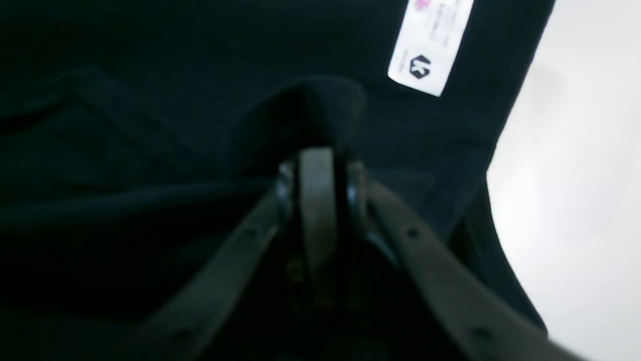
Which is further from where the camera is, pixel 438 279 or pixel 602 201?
pixel 602 201

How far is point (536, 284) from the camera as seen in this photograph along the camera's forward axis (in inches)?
7.69

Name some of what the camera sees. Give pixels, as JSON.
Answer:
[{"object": "small white label", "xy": [432, 32]}]

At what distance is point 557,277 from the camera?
0.20 m

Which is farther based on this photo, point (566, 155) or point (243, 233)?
point (566, 155)

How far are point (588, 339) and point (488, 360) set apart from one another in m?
0.20

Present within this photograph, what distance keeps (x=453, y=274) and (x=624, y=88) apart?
0.822ft

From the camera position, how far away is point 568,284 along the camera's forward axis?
0.653 ft

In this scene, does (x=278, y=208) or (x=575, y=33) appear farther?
(x=575, y=33)

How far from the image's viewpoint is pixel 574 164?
0.21 m

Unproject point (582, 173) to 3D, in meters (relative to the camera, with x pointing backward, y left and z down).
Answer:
(-0.215, -0.157, -0.004)

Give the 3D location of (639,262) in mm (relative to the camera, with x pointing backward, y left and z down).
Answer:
(-211, -192, 49)

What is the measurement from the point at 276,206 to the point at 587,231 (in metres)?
0.20

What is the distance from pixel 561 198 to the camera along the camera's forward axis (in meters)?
0.21

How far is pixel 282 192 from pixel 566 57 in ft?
0.74

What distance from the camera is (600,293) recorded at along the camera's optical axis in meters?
0.20

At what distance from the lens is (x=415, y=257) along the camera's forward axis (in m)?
0.07

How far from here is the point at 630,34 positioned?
0.24 meters
